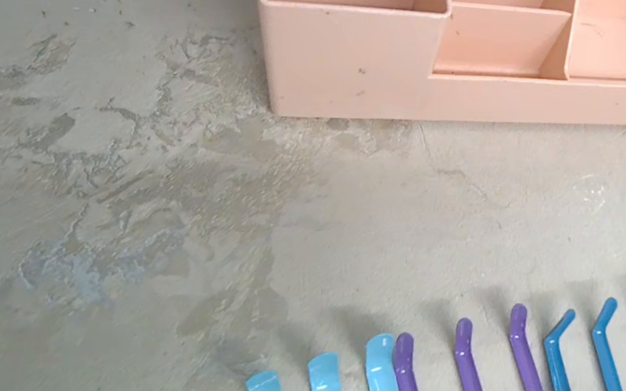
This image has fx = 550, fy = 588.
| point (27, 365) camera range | 11 in |
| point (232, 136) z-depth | 13 in |
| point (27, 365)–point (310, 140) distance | 6 in |
